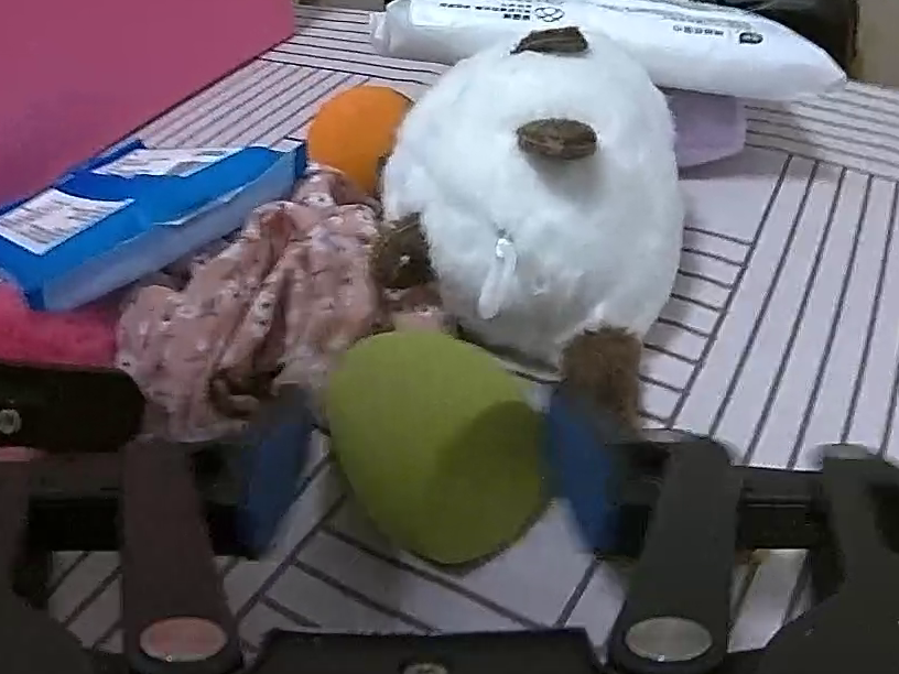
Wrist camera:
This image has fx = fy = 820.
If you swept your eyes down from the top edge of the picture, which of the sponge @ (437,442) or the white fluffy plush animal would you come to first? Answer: The white fluffy plush animal.
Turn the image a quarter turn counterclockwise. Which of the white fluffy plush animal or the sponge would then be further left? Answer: The white fluffy plush animal.
